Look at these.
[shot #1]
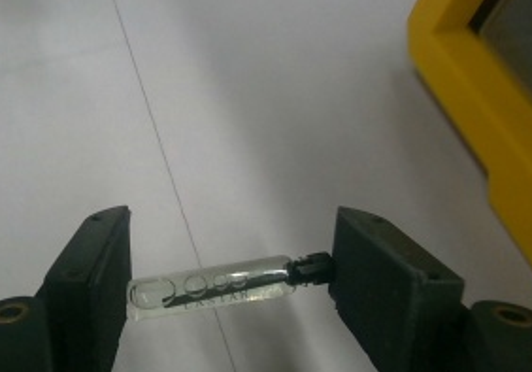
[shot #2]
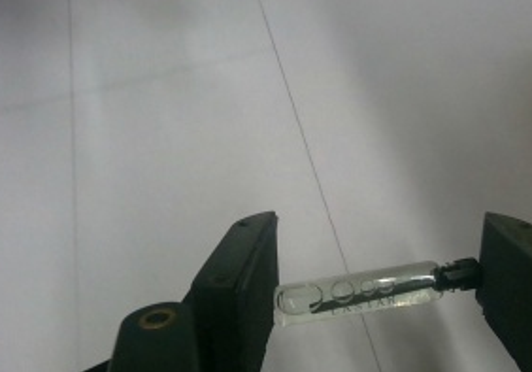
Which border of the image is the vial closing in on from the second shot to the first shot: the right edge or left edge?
Left edge
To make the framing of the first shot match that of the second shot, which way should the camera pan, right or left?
Left
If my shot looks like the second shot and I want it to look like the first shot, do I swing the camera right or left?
Right
